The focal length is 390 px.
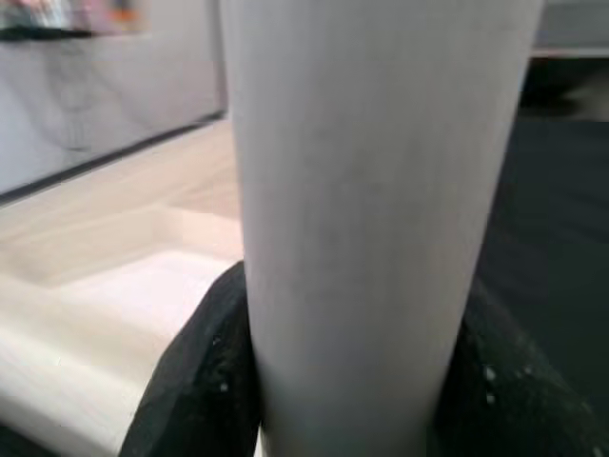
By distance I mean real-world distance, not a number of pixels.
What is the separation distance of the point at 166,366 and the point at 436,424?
1.86 inches

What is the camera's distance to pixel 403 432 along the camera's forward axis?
2.50 inches

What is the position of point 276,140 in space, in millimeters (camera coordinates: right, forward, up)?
(-4, 54, 12)

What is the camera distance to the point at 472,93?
53mm

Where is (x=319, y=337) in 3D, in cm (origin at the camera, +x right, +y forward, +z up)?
(0.2, 5.6, -1.7)

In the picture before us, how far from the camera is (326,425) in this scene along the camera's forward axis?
0.062m

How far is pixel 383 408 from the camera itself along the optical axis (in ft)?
0.198

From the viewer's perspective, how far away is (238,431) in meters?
0.061

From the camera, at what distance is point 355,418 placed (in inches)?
2.39

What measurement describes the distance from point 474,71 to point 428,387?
0.158ft

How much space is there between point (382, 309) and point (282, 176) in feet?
0.077

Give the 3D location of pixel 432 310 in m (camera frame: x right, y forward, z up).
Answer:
(0.018, 0.055, -0.013)

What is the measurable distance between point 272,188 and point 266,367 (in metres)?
0.031

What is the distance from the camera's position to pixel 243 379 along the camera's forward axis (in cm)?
6.3

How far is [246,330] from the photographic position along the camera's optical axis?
0.065 meters

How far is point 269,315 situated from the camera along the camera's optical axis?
2.34 inches
